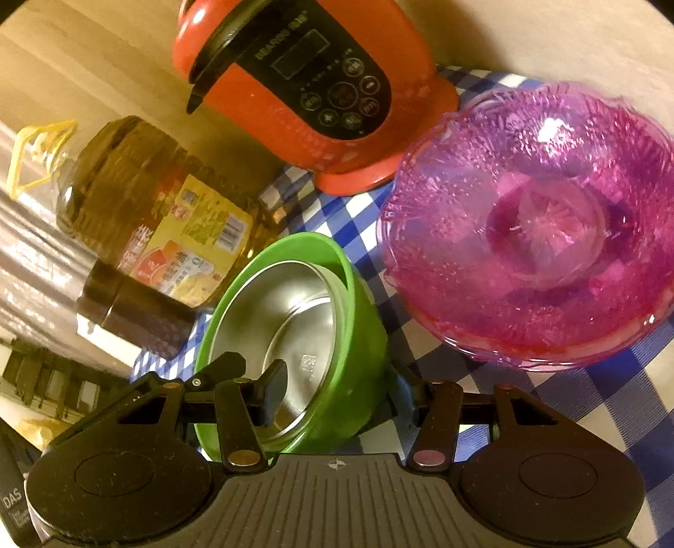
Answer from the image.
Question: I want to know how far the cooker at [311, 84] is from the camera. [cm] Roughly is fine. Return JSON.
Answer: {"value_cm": 21}

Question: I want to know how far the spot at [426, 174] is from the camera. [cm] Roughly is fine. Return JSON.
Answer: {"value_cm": 20}

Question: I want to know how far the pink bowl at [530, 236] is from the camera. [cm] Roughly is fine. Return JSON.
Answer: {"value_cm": 16}

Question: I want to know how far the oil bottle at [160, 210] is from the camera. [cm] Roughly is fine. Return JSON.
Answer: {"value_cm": 28}

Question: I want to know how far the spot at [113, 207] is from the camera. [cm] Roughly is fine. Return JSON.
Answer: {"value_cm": 26}

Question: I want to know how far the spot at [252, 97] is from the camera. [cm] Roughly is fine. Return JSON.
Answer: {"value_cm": 22}

